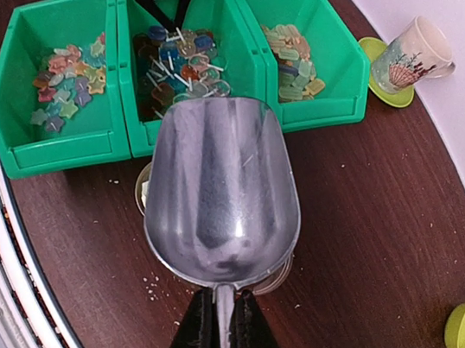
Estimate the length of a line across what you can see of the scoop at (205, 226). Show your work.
Physical size ≈ 5.7 cm
Edge pixels: (145, 230), (299, 220)
Size in pixels = √((299 − 145)² + (230 − 220)²) = 154 px
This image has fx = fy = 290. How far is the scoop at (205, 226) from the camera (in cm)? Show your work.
Distance = focal length × physical size ÷ size in pixels = 290 × 5.7 ÷ 154 = 10.7 cm
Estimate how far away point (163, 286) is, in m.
0.296
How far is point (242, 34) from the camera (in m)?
0.258
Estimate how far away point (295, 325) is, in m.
0.312
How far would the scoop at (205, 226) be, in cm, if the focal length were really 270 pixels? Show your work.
Distance = focal length × physical size ÷ size in pixels = 270 × 5.7 ÷ 154 = 10.0 cm
